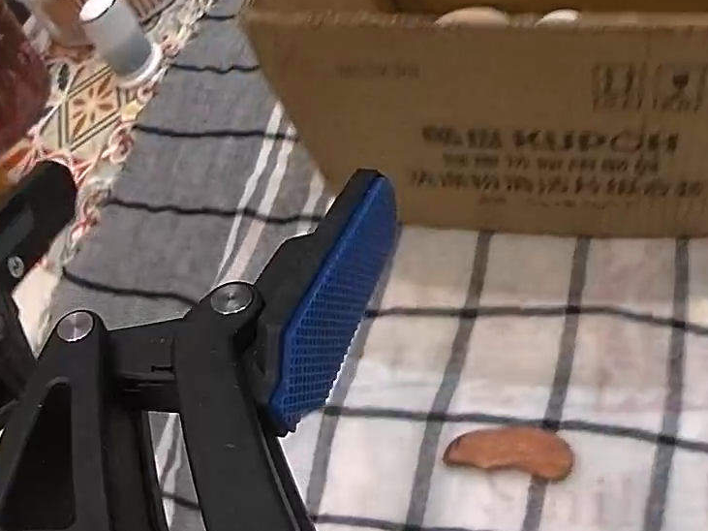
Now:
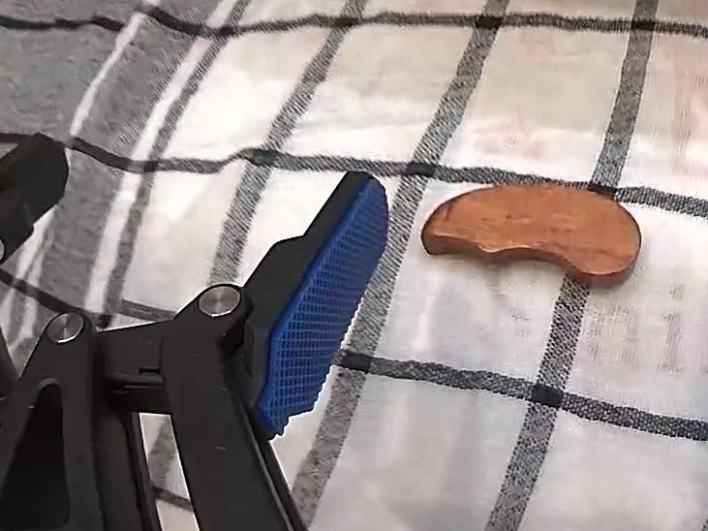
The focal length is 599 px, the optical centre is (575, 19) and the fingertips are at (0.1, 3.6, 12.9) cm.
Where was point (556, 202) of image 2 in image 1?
[522, 436]
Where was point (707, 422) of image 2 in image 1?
out of view
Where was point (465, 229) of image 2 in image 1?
[468, 454]
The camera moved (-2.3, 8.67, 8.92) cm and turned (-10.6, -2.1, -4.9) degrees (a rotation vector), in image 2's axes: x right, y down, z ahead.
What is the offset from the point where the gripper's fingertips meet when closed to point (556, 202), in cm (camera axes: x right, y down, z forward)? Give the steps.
Same point in image 1: (522, 436)
Lens distortion: too large to triangulate
Estimated depth: about 14.7 cm
Right of the camera: about -0.5 cm
Down from the camera: about 4.7 cm
Offset = (right, down, depth) - fingertips = (-0.5, 4.7, 14.7) - (0.1, 3.6, 12.9) = (-0.6, 1.1, 1.8) cm
If I closed now, would that point be between the fingertips? maybe
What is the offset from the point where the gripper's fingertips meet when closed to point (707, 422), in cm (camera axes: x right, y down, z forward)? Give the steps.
Same point in image 1: out of view, so can't triangulate
Estimated depth: about 12.0 cm
Right of the camera: about 3.3 cm
Down from the camera: about 9.9 cm
Offset = (right, down, depth) - fingertips = (3.3, 9.9, 12.0) - (0.1, 3.6, 12.9) = (3.2, 6.3, -0.9) cm
If I closed now, would that point be between the fingertips? no
